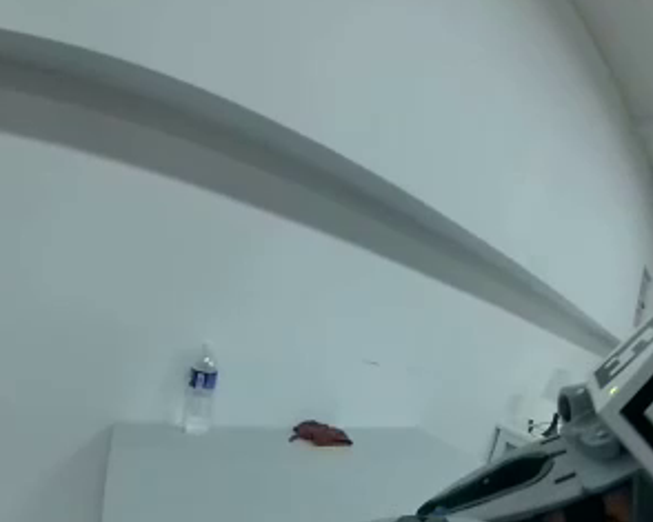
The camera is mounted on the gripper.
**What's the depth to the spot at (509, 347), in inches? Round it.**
Approx. 54 in.

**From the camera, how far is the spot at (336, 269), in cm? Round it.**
Approx. 96 cm.

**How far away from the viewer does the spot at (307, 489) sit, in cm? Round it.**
Approx. 58 cm.

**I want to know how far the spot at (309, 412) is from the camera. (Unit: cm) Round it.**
Approx. 92 cm.

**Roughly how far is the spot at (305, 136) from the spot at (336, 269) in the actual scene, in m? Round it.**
Approx. 0.37 m.

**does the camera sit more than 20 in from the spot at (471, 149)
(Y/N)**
Y.

